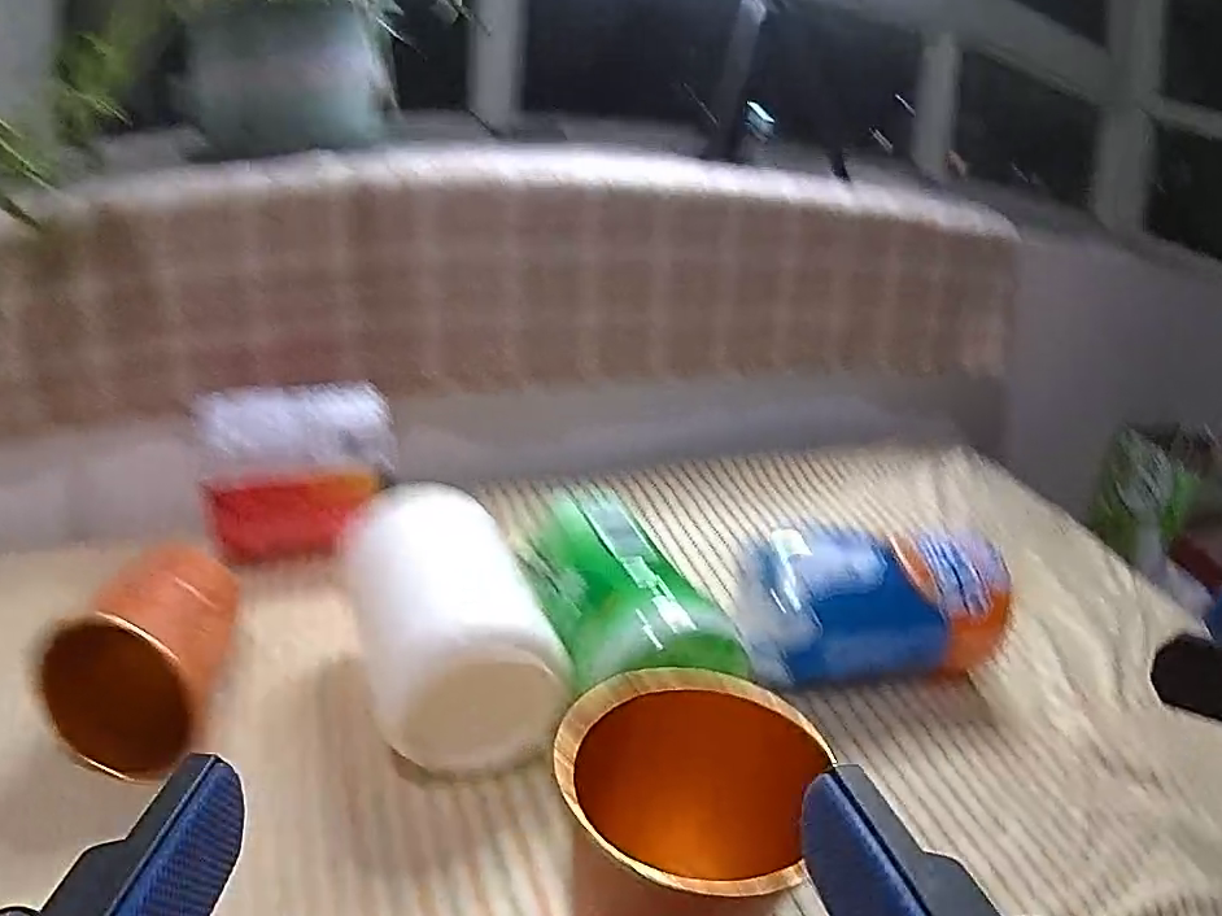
The real-world width of the white container at column 463, row 657 is close to 64mm.
The Euclidean distance from the orange metal cup at column 125, row 680 to the white container at column 463, row 657 measures 151mm.
Along the camera's viewing axis, the white container at column 463, row 657 is 260mm out.
The maximum extent of the white container at column 463, row 657 is roughly 117mm.
